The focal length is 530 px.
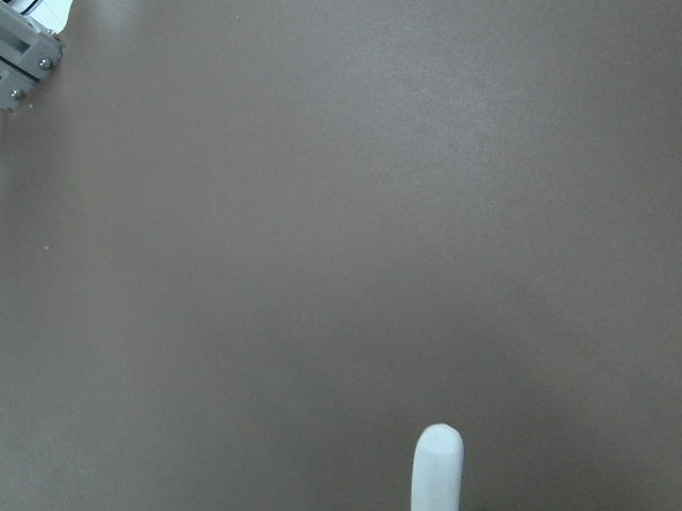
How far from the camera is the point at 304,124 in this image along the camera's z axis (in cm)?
32.2

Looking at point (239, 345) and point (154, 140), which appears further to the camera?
point (154, 140)

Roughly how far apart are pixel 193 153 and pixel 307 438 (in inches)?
7.66

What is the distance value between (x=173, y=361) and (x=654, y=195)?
0.874 ft

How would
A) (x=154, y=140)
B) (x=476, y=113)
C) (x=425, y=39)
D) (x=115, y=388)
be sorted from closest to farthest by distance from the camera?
(x=476, y=113) < (x=425, y=39) < (x=115, y=388) < (x=154, y=140)

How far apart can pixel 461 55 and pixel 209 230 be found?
0.178m

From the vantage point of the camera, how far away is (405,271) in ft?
0.896

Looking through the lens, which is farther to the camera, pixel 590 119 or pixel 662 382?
pixel 590 119

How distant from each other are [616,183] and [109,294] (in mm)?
301

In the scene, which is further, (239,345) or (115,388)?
(115,388)

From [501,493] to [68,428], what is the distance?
0.844ft

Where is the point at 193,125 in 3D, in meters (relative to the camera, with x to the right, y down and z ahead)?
(-0.098, -0.087, 0.356)

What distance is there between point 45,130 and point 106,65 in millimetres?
70

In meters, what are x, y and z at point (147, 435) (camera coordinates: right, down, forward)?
(-0.111, 0.103, 0.308)

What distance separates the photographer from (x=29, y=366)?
35.7 centimetres

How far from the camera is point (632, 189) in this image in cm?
24.1

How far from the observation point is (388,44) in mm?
313

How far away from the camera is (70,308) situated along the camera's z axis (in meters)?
0.356

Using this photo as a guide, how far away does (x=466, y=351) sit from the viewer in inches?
9.90

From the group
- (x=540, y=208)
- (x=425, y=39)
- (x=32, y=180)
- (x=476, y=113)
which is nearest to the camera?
(x=540, y=208)

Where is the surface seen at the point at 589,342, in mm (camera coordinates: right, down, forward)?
(109, 38, 232)

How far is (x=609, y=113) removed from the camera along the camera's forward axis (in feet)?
0.833

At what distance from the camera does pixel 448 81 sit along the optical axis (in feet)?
0.957
